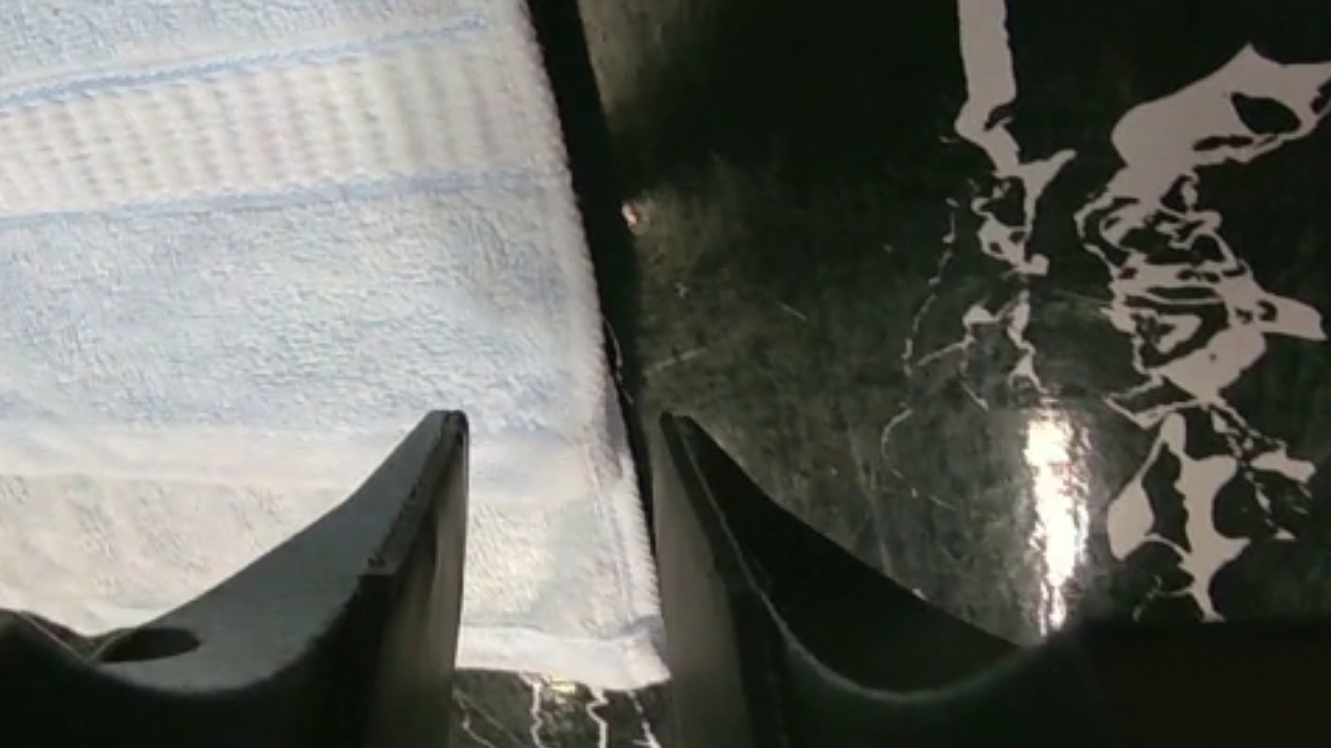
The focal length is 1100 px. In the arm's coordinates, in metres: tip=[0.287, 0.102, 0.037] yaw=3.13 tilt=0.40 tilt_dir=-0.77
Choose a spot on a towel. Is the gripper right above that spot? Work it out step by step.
Towel: at (118, 160)
Going straight down, the gripper lands at: (617, 317)
Gap right in the image ≈ -0.087 m
Gap up in the image ≈ 0.016 m
Image right, in the arm's axes = (cos(yaw), sin(yaw)) = (cos(3.13), sin(3.13)) = (-1.000, 0.012)
Image up, in the arm's axes = (-sin(yaw), cos(yaw)) = (-0.012, -1.000)
Move = gap right · image right + gap up · image up = -0.087 · (-1.000, 0.012) + 0.016 · (-0.012, -1.000) = (0.087, -0.017) m
Target = tip + move = (0.287, 0.102) + (0.087, -0.017) = (0.374, 0.085) m
Length of the move = √(0.087² + (-0.017)²) = 0.089 m
Lined up (within 0.02 m)? 0.089 ≥ 0.02, so no
